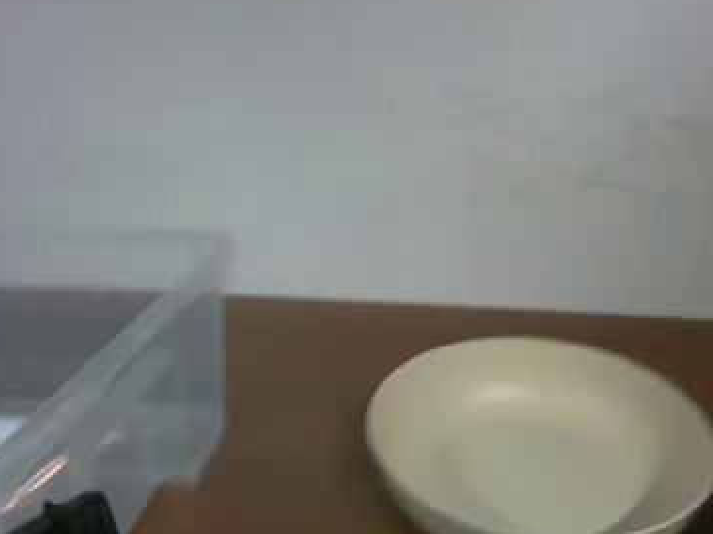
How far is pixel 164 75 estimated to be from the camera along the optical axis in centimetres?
61.1

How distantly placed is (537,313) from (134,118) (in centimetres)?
43.0

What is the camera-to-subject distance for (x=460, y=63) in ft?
1.836

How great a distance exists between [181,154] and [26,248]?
0.222 meters

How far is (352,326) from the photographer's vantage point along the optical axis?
597 millimetres

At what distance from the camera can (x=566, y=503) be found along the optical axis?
362 millimetres

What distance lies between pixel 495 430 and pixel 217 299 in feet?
0.680

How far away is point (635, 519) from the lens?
1.113 ft

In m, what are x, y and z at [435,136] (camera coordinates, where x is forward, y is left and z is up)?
(0.586, -0.074, 0.120)

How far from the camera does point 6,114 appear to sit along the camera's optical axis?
65.1cm

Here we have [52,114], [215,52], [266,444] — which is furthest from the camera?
[52,114]

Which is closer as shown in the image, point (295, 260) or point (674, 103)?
point (674, 103)

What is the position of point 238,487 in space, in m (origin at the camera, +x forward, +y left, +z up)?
(0.392, 0.070, -0.135)

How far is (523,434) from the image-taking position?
0.428m

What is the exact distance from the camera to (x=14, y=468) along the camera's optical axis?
8.42 inches

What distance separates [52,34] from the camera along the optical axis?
61.6 centimetres

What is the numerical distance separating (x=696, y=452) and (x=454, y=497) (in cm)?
14.3

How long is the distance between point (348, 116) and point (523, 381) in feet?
0.956

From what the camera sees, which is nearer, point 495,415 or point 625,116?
point 495,415

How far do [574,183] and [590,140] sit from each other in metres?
0.041

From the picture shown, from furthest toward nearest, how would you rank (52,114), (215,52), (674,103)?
(52,114), (215,52), (674,103)

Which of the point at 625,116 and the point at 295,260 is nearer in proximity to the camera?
the point at 625,116

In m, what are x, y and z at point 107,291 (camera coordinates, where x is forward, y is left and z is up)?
(0.441, 0.163, -0.017)
